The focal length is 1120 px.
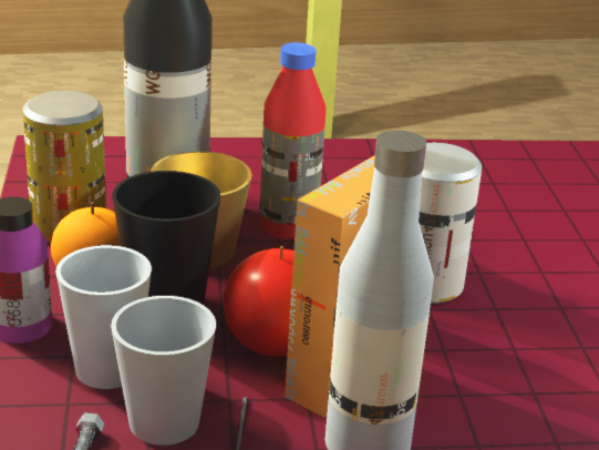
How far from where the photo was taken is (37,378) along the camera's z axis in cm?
82.4

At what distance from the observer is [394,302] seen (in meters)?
0.69

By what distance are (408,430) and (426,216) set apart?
20.5 centimetres

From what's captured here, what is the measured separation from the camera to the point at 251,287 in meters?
0.82

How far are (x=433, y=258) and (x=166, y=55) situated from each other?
280mm

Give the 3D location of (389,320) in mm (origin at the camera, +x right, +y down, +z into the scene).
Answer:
(56, 59, 696)

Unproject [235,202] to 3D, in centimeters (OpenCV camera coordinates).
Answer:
(-5.4, -1.9, 94.0)

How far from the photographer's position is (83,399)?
0.81 m

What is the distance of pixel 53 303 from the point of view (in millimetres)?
910

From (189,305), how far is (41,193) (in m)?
0.25

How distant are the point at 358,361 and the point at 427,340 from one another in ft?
0.62

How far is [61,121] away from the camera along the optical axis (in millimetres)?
929

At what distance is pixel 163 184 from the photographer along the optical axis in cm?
89.4

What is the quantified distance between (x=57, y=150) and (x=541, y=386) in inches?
17.19

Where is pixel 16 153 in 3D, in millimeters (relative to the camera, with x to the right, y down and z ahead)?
(-286, -72, 1141)

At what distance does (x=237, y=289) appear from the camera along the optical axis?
0.83m

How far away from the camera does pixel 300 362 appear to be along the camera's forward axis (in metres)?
0.80
